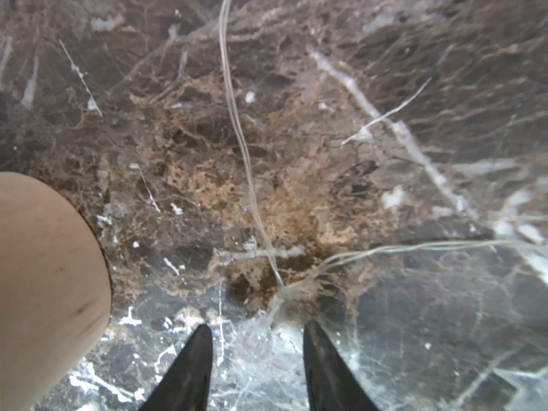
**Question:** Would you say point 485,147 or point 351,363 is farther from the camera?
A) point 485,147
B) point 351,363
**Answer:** B)

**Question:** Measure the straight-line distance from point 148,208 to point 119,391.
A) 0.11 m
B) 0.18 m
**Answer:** A)

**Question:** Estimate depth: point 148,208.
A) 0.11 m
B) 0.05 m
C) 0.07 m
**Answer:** A)

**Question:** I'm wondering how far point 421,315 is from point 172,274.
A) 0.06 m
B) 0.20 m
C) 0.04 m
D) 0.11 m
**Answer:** D)

